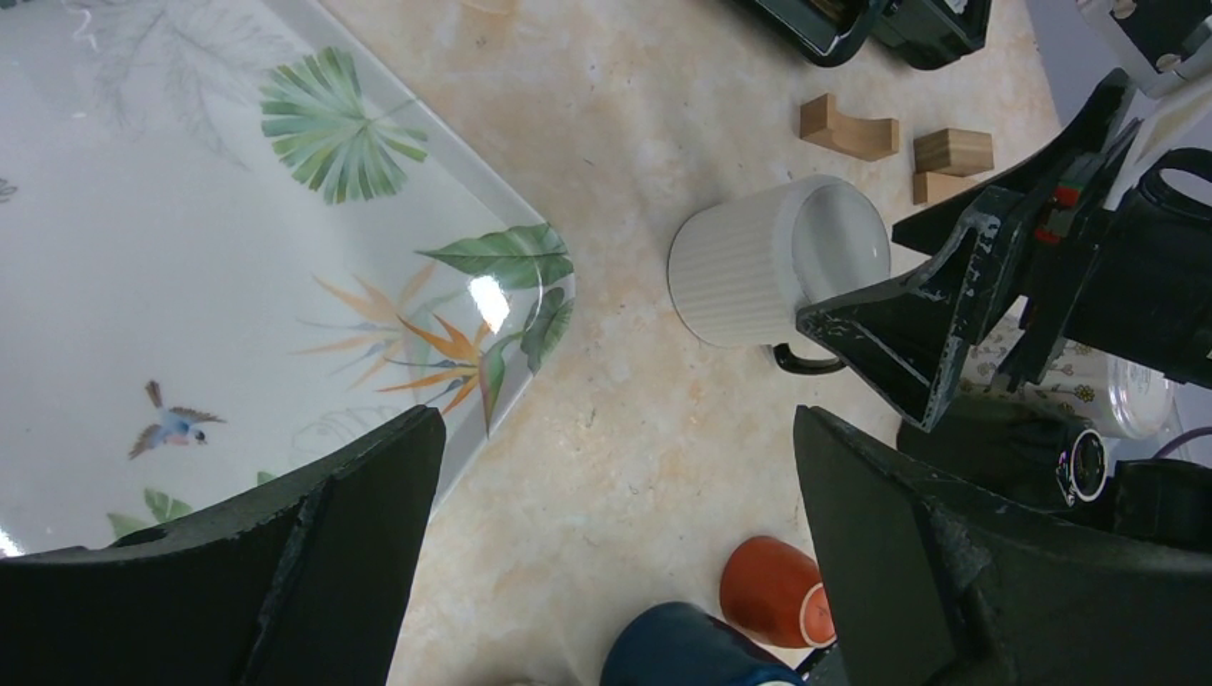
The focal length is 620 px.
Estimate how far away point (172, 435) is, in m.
0.25
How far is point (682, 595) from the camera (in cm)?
37.6
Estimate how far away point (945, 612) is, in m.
0.08
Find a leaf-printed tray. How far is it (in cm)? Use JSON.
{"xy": [283, 275], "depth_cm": 27.1}
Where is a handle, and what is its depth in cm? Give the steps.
Pixel: (809, 368)
Opposite edges: (773, 354), (835, 371)
Size in the image = √((835 - 773)² + (371 - 354)²) = 64 px
Actual size ≈ 4.2 cm
Distance from the camera = focal length · actual size / size in the image = 620 · 4.2 / 64 = 40.7 cm
